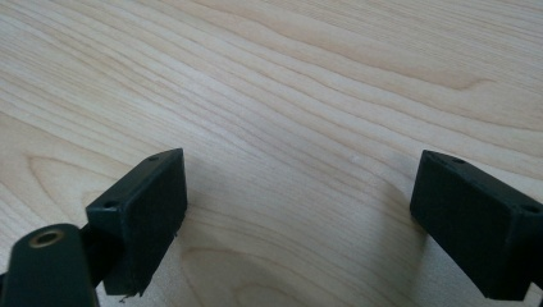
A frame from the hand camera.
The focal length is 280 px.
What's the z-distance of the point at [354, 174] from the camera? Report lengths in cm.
10.7 cm.

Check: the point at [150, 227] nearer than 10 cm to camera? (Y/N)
Y.

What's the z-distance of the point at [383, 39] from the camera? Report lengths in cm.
14.1 cm.

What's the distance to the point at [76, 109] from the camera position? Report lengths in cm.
12.4 cm.

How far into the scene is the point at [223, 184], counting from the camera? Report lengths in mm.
106 mm.

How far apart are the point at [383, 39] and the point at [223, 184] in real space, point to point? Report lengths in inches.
4.3 in.

